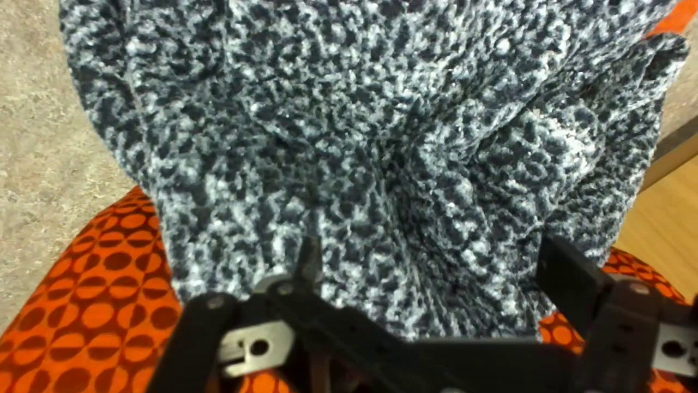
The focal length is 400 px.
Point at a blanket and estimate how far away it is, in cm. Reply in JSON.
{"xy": [338, 108], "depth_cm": 25.1}
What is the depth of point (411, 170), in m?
0.243
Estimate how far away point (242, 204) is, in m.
0.188
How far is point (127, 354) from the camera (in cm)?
18.9
